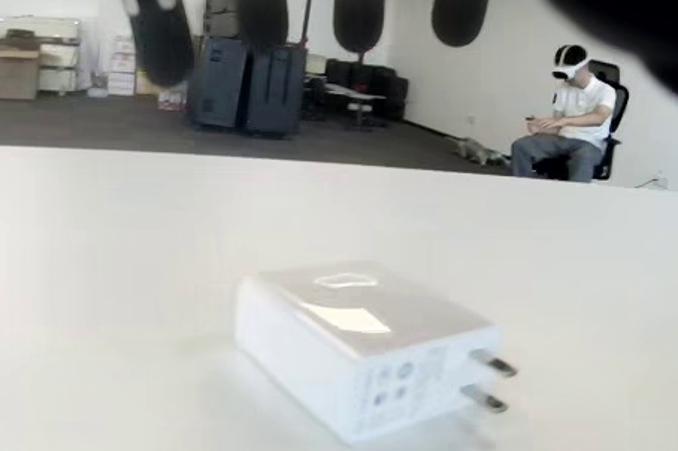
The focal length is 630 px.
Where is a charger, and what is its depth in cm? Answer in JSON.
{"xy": [360, 351], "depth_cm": 16.0}
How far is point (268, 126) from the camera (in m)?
4.736
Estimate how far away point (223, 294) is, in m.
0.248
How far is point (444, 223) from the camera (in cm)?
42.2
